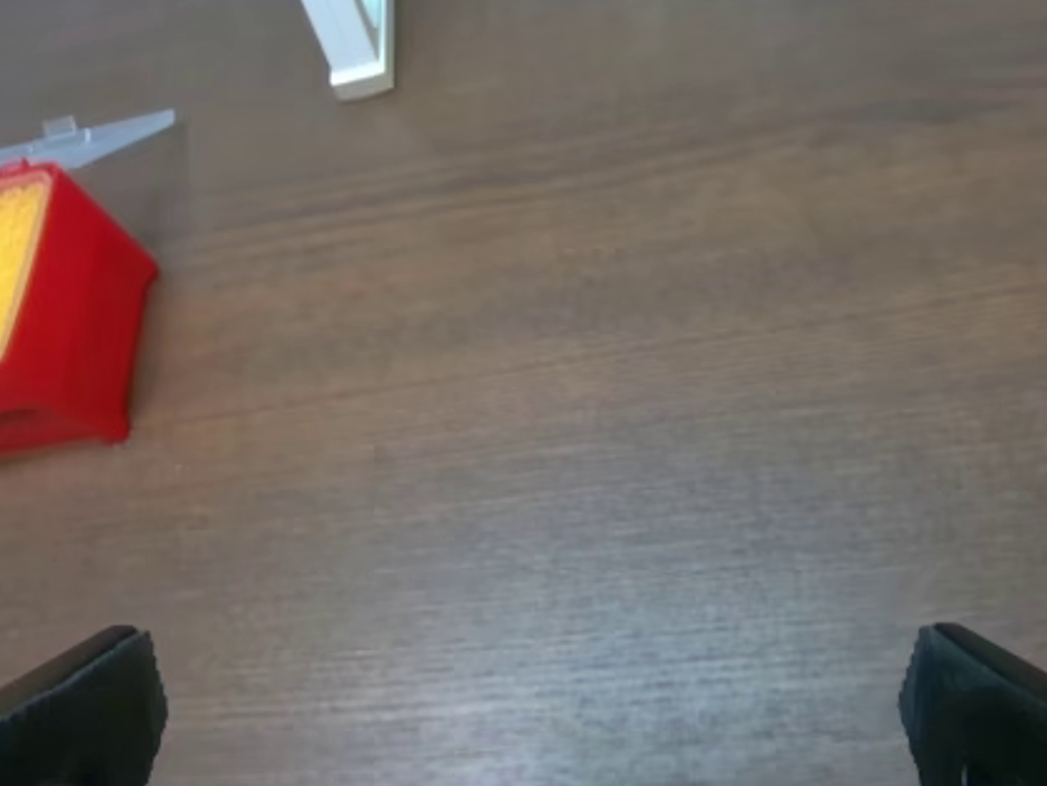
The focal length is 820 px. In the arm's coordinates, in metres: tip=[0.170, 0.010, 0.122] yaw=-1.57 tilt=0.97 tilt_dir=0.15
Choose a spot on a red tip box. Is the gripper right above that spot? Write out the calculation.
Red tip box: pixel (71, 357)
Spot straight below the gripper: (643, 727)
Gap right in the picture ≈ -0.187 m
Gap up in the picture ≈ 0.112 m
Picture right, in the arm's axes = (cos(yaw), sin(yaw)) = (cos(-1.57), sin(-1.57)) = (0.001, -1.000)
Picture up, in the arm's axes = (-sin(yaw), cos(yaw)) = (1.000, 0.001)
Move = gap right * picture right + gap up * picture up = -0.187 * (0.001, -1.000) + 0.112 * (1.000, 0.001) = (0.112, 0.187) m
Target = tip + move = (0.170, 0.010) + (0.112, 0.187) = (0.282, 0.197) m
Length of the move = sqrt(0.112^2 + 0.187^2) = 0.218 m
Lined up (within 0.02 m)? 0.218 >= 0.02, so no
